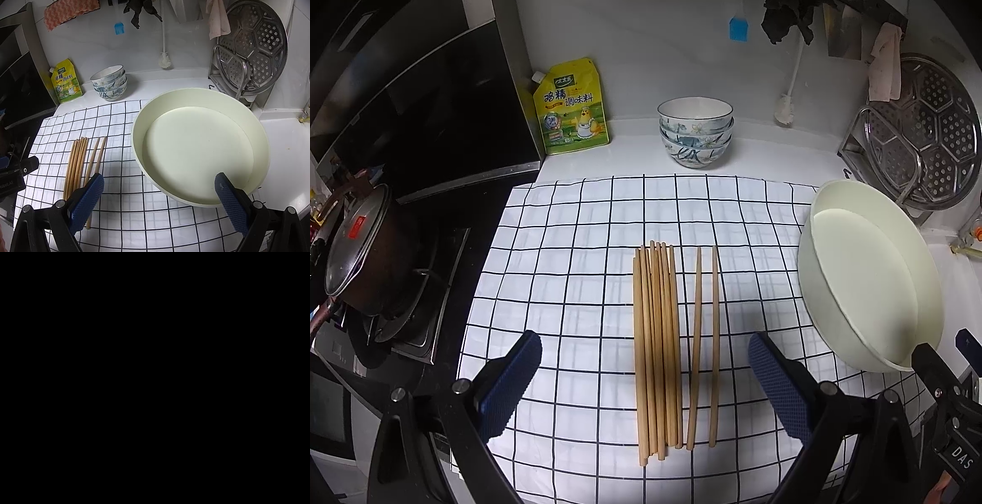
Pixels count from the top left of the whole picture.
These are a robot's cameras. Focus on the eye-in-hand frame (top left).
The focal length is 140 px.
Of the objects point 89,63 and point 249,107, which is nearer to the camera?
point 249,107

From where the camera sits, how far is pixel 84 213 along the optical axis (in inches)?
2.71

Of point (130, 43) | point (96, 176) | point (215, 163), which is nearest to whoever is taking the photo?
point (96, 176)

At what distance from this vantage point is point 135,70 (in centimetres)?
52.3

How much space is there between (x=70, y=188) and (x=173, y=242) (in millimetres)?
263

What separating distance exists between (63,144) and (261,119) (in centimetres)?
64.3

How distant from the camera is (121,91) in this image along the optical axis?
447mm

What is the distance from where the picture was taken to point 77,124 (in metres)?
0.409

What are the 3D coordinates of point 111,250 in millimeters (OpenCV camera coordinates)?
(-86, 232, 174)

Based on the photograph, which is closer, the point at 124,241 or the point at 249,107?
the point at 124,241

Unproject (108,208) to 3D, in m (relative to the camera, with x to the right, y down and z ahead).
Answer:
(-0.097, 0.166, 0.238)

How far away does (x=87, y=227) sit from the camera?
0.203 m

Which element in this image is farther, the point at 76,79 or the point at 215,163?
the point at 76,79

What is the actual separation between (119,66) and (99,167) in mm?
343

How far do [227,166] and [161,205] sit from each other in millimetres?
159

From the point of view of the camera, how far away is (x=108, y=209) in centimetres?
23.6

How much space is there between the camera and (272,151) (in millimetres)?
286

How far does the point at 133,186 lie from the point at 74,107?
1.326ft

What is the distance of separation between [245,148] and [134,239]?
0.315 metres

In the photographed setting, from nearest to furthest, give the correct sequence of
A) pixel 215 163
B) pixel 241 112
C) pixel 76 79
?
pixel 215 163, pixel 241 112, pixel 76 79

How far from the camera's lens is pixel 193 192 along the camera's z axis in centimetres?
22.8

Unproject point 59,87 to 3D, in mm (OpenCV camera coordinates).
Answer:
(-412, -175, 484)

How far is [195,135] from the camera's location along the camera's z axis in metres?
0.319
